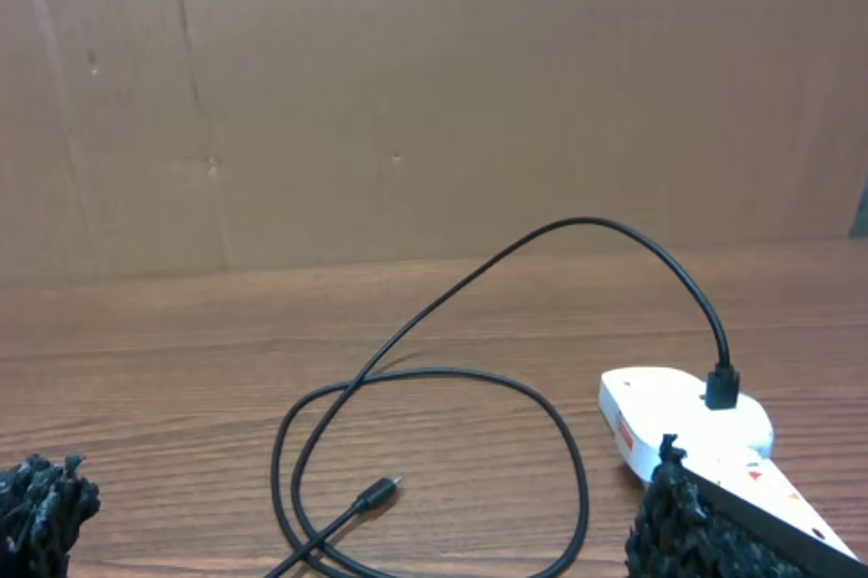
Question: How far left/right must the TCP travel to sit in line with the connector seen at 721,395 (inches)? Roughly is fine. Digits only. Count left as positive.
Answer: -7

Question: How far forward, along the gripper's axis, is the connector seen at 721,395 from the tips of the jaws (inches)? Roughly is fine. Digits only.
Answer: 6

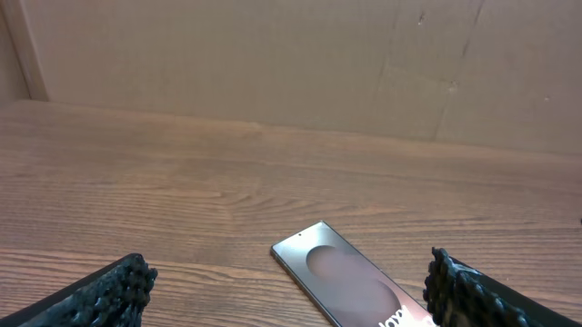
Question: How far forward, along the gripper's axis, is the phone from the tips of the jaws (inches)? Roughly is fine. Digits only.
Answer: 5

